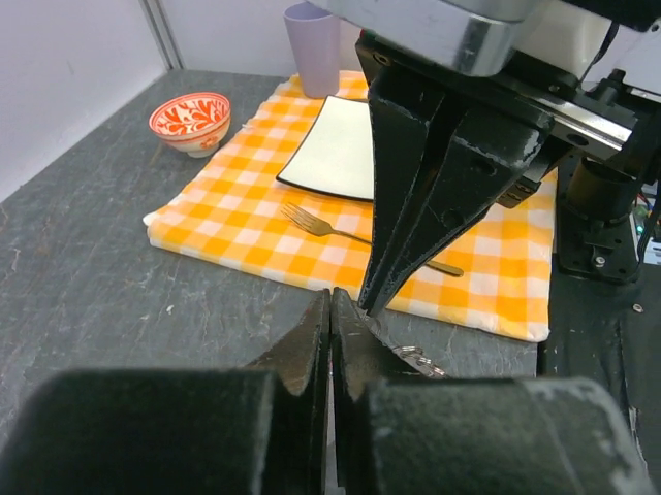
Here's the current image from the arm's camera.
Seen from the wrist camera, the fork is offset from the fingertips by 3.6 cm left.
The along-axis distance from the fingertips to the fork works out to 24.8 cm.
